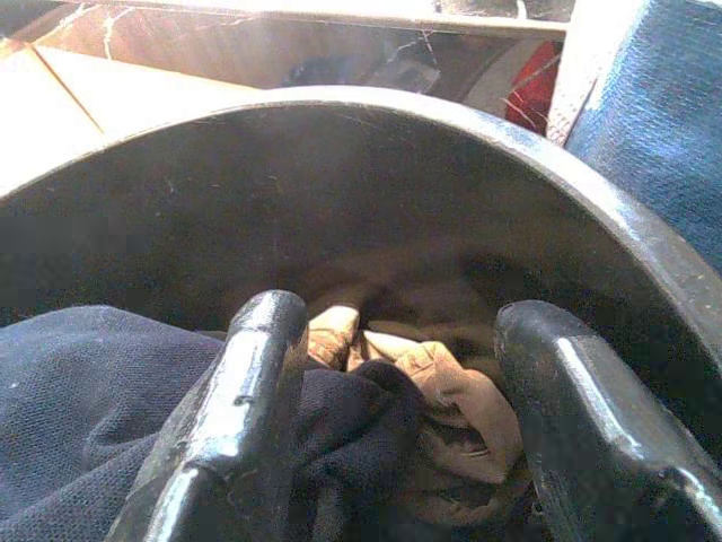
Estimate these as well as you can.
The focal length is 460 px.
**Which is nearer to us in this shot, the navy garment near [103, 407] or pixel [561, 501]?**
Pixel [561, 501].

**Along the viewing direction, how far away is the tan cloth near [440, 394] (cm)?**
21.1 centimetres.

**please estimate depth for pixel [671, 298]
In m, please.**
0.083 metres.

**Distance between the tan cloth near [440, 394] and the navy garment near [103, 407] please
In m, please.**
0.138 metres.

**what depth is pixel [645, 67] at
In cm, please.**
18.7 centimetres.

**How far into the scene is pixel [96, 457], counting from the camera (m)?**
0.110 metres.

